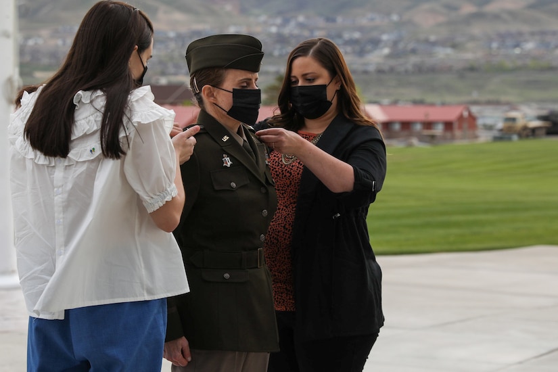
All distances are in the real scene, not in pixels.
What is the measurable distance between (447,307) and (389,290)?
1317 mm

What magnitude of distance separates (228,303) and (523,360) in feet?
15.5

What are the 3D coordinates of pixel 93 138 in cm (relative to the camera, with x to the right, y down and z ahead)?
(-51, -13, 373)

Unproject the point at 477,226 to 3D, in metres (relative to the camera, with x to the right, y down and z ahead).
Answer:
(3.53, 0.72, 24.38)

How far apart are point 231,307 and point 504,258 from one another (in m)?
12.5

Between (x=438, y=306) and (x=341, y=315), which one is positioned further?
(x=438, y=306)

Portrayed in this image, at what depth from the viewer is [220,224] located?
4.44 m

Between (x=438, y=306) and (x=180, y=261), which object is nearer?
(x=180, y=261)

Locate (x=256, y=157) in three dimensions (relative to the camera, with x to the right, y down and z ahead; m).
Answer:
(-0.08, -0.10, 4.72)

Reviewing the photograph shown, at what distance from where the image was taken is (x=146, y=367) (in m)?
3.94

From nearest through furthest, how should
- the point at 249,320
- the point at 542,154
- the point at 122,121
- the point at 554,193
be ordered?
the point at 122,121
the point at 249,320
the point at 554,193
the point at 542,154

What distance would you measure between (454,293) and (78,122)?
30.7ft

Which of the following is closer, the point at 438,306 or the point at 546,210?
the point at 438,306

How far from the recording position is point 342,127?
5.34 meters

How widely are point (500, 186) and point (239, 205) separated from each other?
42470 mm

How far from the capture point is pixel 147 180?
3.75 metres

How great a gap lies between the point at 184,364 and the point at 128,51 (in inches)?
44.9

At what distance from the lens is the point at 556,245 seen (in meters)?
20.1

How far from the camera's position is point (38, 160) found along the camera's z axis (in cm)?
383

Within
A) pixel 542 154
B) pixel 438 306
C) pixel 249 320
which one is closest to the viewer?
pixel 249 320

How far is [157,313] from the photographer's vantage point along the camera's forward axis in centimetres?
397

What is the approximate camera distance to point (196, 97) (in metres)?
4.73

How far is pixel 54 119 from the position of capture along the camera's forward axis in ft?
12.4
